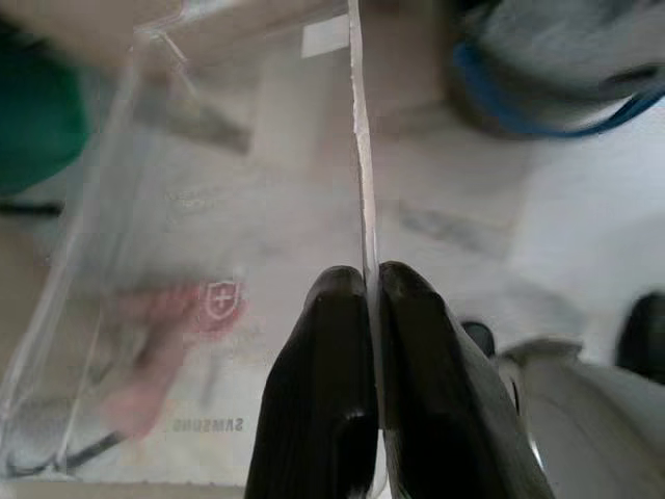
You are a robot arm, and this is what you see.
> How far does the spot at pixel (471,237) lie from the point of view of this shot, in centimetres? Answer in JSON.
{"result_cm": 62.4}
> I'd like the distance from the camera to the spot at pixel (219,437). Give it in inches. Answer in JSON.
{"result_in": 4.6}
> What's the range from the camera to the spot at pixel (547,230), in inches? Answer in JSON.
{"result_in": 23.6}
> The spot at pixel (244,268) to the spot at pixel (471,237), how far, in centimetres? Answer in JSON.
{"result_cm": 54.0}
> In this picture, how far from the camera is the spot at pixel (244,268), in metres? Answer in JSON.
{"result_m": 0.135}
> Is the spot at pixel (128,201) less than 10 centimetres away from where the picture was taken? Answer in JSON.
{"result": false}
